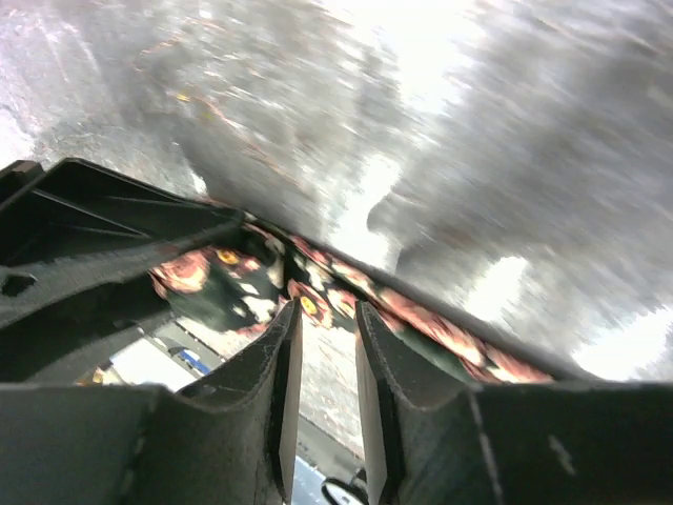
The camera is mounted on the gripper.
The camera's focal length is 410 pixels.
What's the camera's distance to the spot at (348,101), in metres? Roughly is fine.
0.11
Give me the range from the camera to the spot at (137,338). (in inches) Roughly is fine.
7
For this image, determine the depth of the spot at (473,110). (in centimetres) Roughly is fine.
9
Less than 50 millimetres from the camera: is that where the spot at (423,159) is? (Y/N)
N
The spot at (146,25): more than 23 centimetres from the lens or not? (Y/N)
N
